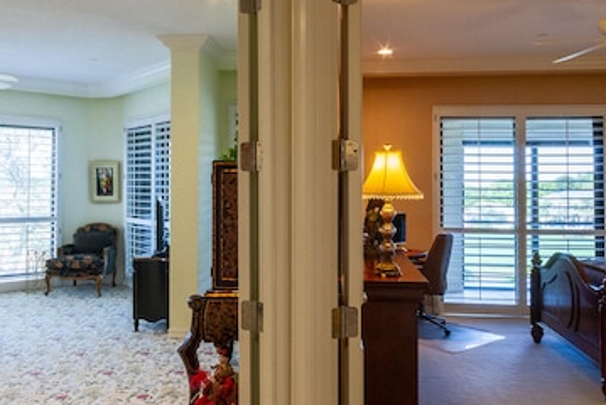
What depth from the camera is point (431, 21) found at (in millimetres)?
4841

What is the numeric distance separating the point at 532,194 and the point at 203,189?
11.7 feet

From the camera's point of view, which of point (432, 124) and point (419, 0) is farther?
point (432, 124)

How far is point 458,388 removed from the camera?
3839 mm

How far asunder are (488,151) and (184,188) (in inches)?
132

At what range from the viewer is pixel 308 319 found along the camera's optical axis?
1744mm

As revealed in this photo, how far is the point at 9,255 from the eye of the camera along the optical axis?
721 cm

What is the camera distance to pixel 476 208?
632cm

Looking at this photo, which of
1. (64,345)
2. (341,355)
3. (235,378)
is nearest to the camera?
(341,355)

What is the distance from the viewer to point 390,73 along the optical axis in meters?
6.14

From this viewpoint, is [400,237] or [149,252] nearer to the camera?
[400,237]

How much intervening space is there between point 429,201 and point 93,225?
4.50m

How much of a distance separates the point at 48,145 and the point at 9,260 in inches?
65.1

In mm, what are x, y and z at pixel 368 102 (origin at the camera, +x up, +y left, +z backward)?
(1101, -718, -6435)

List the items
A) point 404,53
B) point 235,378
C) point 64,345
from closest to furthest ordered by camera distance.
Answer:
point 235,378 → point 64,345 → point 404,53

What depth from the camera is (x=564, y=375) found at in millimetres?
4194

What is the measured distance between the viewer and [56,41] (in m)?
5.46

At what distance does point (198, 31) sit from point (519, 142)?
3585 millimetres

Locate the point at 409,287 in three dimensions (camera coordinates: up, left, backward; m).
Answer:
(-0.43, -0.53, -2.83)

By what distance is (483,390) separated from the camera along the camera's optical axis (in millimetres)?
3814

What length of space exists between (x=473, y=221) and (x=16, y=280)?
583 centimetres

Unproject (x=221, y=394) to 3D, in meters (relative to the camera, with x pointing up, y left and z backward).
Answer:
(-1.07, 0.45, -3.04)

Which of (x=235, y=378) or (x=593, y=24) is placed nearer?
(x=235, y=378)
